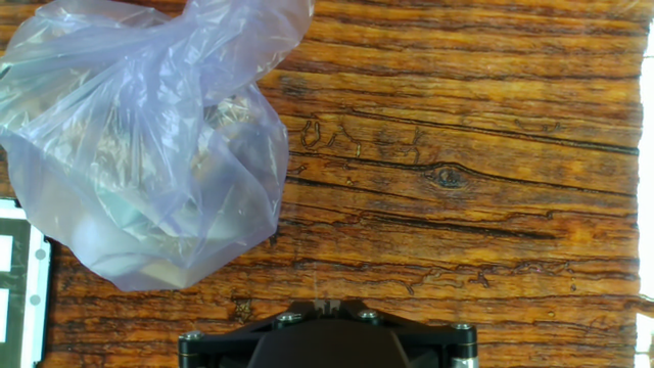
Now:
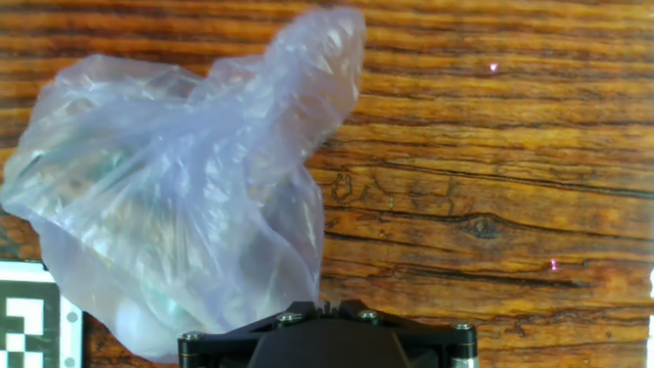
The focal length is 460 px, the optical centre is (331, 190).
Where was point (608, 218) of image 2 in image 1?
[572, 170]
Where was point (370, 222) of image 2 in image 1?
[337, 169]
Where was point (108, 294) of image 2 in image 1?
[69, 211]
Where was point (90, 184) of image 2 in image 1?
[57, 101]
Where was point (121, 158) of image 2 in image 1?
[87, 78]
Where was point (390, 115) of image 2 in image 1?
[359, 64]
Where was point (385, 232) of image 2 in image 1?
[352, 179]
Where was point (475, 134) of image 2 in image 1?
[441, 85]
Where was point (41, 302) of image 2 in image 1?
[10, 238]
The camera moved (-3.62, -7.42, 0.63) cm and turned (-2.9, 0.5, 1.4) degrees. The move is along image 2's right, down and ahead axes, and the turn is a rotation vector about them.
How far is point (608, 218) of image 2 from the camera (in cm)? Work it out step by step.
Match in image 1: (572, 170)
Lens distortion: small
With the camera's turn undone = (572, 170) rotated by (2.9, -0.5, -1.4) degrees = (567, 141)
Parallax in y = 141 - 218 = -77 px
Pixels from centre = 141 - 190 = -49 px
Depth = (focal length * move down - pixels from centre * move ahead) / parallax = (460 * (-7.42) - (-49) * 0.63) / (-77) = (-3413.2 - (-30.87)) / (-77) = -3382.33 / (-77) = 43.9 cm
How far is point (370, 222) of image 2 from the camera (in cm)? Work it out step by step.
Match in image 1: (337, 169)
Lens distortion: small
With the camera's turn undone = (337, 169) rotated by (2.9, -0.5, -1.4) degrees = (332, 146)
Parallax in y = 146 - 222 = -76 px
Pixels from centre = 146 - 190 = -44 px
Depth = (focal length * move down - pixels from centre * move ahead) / parallax = (460 * (-7.42) - (-44) * 0.63) / (-76) = (-3413.2 - (-27.72)) / (-76) = -3385.48 / (-76) = 44.5 cm
